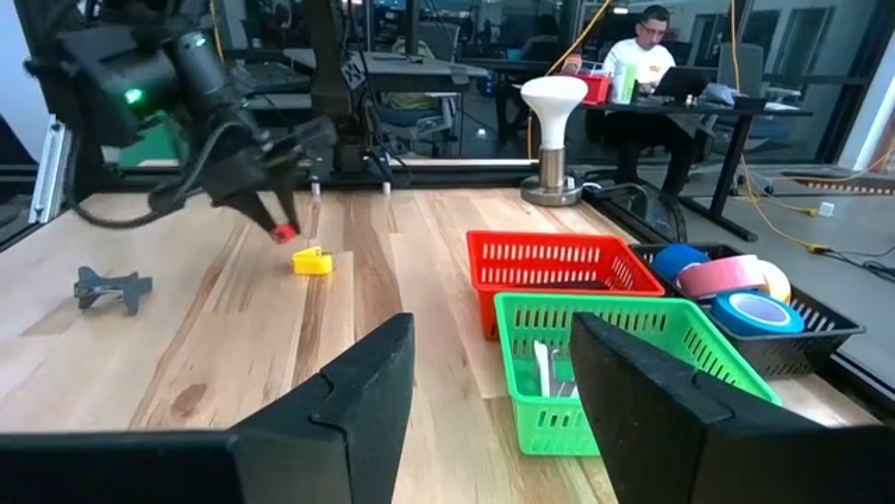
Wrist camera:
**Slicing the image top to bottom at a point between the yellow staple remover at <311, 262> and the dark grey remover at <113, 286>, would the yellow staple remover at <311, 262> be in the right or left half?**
Right.

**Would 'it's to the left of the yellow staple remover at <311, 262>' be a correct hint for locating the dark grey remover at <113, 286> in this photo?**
Yes.

